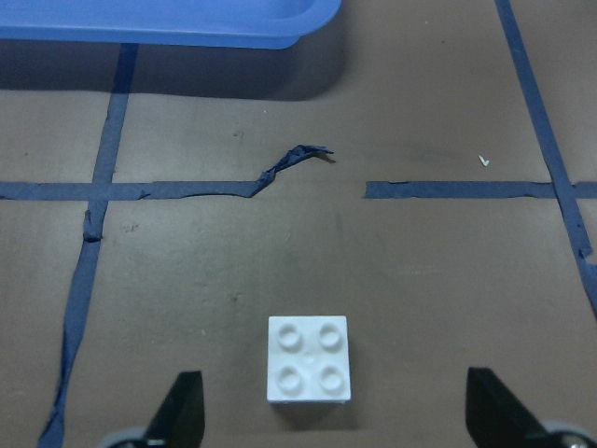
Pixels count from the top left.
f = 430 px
jaw tips to the blue tray near 254,23 forward along the gripper's pointing direction (inches)	3
TCP line-up move for the blue tray near 254,23 (inches)	1 to the left and 6 up
camera depth of the block near 308,345 (inches)	7
